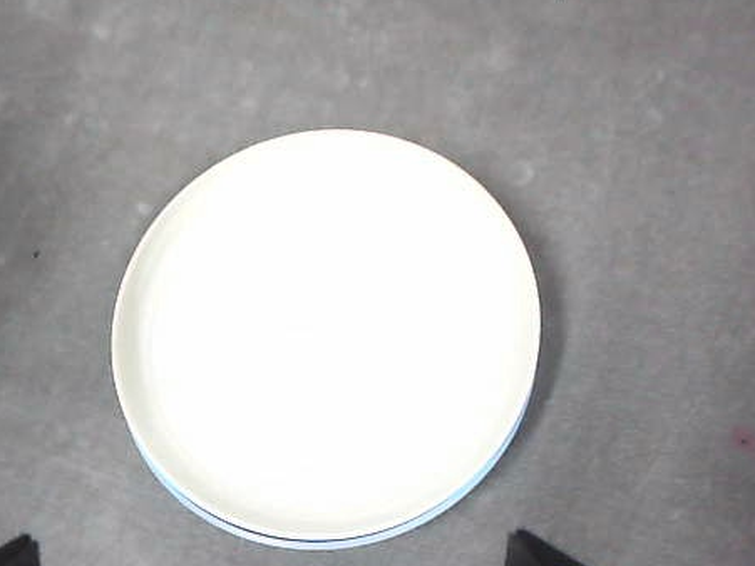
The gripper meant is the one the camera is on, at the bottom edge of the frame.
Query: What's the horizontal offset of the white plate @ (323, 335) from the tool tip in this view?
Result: right by 1.0 inches
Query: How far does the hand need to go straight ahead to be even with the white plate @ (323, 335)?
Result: 10.4 inches
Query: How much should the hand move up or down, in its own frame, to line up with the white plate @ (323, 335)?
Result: down by 1.9 inches
